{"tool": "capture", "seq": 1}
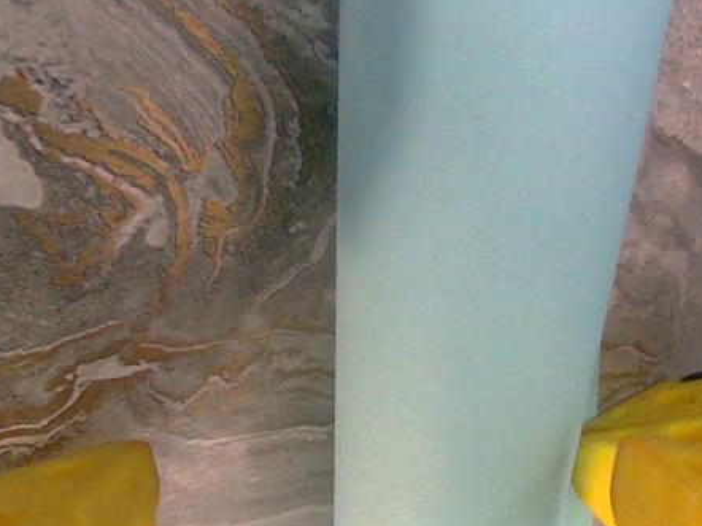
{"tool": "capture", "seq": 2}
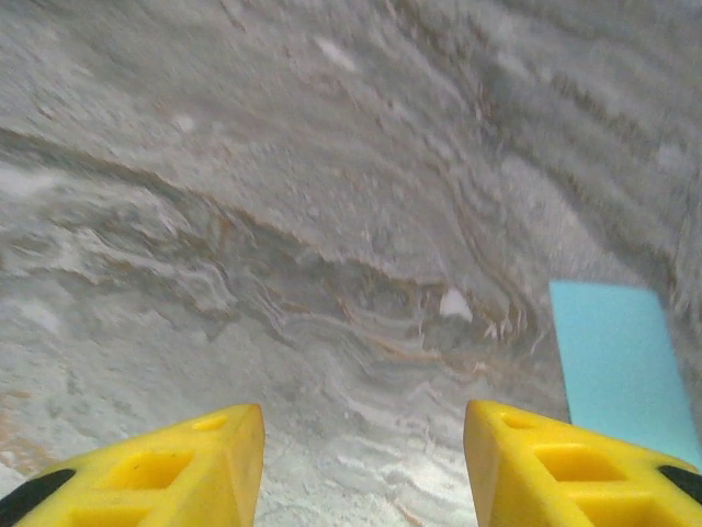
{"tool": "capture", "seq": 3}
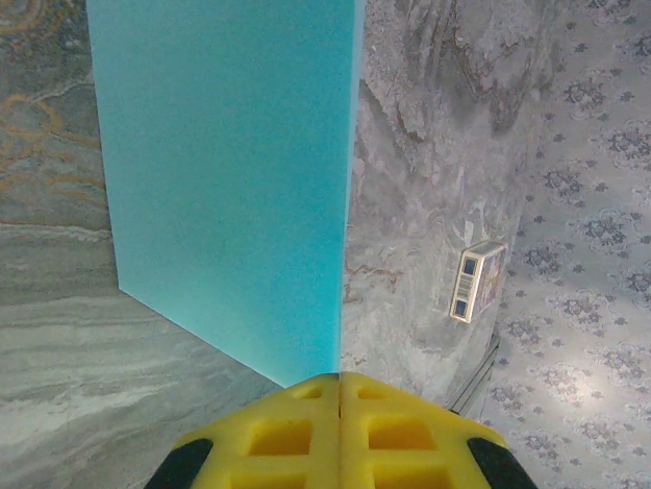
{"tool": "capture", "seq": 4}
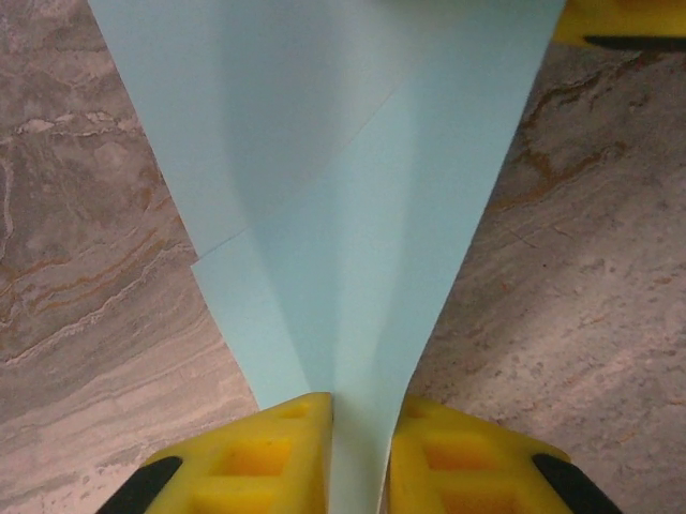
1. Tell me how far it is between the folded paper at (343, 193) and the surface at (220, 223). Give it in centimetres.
Roughly 3.2 centimeters.
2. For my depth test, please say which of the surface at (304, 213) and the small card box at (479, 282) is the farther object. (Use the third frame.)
Looks like the small card box at (479, 282).
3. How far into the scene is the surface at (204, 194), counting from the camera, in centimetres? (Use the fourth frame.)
I'd estimate 10.5 centimeters.
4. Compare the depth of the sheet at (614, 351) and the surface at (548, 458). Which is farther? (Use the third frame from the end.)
the sheet at (614, 351)
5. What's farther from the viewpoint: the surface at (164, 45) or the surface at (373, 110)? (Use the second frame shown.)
I'd go with the surface at (373, 110).
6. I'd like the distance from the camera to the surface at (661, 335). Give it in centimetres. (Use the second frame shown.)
About 30.1 centimeters from the camera.
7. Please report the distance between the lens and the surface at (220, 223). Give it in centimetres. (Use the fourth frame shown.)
The surface at (220, 223) sits about 10.5 centimeters away.
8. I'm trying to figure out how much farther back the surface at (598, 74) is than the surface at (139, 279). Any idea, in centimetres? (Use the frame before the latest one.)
About 41.4 centimeters further away.
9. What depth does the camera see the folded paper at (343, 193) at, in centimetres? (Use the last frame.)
Looks like 10.0 centimeters.
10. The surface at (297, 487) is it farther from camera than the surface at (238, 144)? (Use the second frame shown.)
no
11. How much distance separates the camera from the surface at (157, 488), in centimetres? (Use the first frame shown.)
9.7 centimeters or so.
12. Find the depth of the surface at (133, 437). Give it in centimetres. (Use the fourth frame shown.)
The camera is 11.0 centimeters from the surface at (133, 437).
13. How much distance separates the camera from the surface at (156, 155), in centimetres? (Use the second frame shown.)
It's roughly 21.7 centimeters from the lens.
